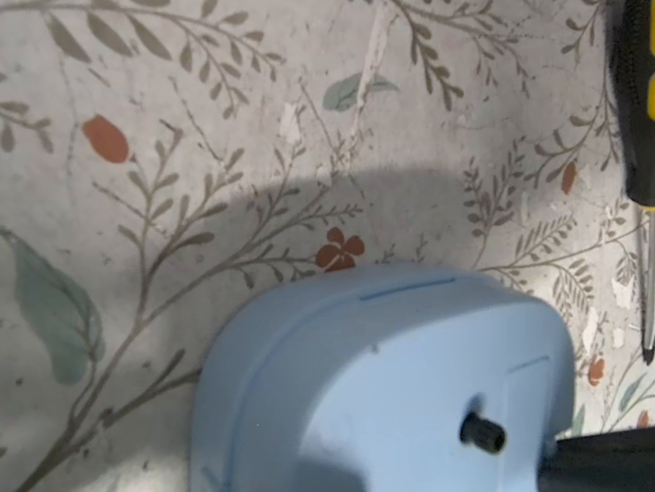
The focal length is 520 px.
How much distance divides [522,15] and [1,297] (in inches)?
6.10

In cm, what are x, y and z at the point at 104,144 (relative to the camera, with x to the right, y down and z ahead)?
(-4.2, -1.8, 9.5)

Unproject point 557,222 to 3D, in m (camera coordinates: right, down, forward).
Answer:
(0.078, -0.008, 0.187)

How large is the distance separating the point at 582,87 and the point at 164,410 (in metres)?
0.164

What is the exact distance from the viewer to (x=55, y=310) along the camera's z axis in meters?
0.094

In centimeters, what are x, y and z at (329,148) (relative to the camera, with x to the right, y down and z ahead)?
(0.0, -2.2, 12.6)

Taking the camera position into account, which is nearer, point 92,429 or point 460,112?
point 92,429

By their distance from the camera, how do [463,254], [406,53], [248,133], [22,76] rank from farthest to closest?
[463,254] > [406,53] > [248,133] > [22,76]

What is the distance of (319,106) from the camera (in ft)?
0.401

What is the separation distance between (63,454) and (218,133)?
0.219ft

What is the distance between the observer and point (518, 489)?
0.388 ft

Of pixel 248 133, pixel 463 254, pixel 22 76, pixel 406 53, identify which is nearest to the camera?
pixel 22 76

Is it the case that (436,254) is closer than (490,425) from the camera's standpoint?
No

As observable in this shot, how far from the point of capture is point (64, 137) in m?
0.091

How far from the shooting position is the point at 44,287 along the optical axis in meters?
0.092

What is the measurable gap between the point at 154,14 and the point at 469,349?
0.277 ft

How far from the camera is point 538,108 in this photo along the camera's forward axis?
172 millimetres

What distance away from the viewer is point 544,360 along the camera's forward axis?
0.118m

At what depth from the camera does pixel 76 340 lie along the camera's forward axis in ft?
0.318

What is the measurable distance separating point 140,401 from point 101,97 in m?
0.057

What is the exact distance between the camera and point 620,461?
0.108 metres

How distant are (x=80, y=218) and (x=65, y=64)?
0.085ft

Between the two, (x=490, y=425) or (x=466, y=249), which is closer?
(x=490, y=425)
